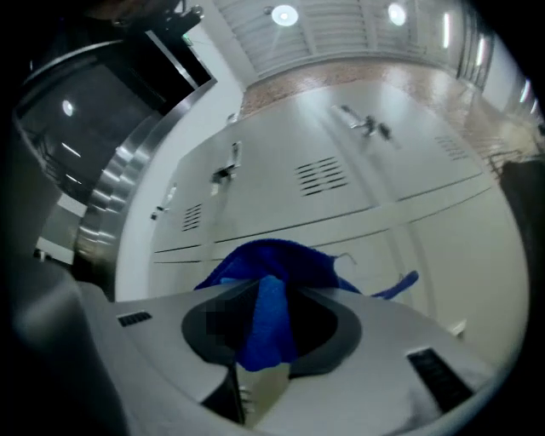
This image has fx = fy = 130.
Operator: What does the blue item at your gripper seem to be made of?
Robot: It seems to be made of soft fabric.
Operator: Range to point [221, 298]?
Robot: around 64 millimeters
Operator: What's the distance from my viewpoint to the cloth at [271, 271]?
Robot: around 105 millimeters
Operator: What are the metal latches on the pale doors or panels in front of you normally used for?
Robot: Keeping the doors or panels closed
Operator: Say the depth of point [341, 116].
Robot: around 210 millimeters
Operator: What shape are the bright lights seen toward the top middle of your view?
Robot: Round
